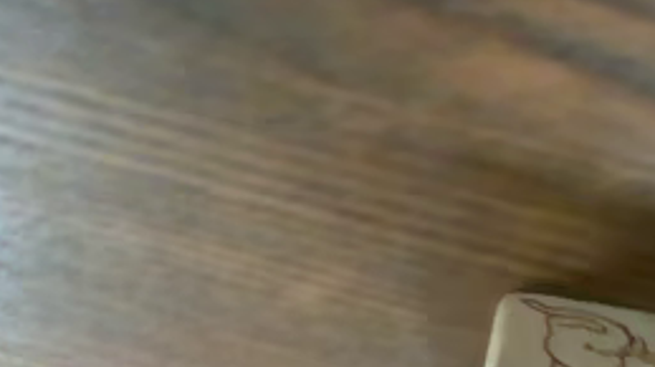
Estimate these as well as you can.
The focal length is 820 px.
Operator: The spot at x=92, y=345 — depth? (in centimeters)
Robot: roughly 13.1 centimeters
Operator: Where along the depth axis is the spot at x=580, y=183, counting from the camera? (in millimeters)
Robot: roughly 107 millimeters
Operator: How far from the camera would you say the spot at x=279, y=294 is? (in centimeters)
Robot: roughly 12.2 centimeters
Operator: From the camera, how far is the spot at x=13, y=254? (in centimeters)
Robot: roughly 12.8 centimeters
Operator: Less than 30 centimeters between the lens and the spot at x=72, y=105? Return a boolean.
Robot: true
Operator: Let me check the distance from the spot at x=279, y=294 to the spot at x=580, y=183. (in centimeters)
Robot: roughly 4.6 centimeters
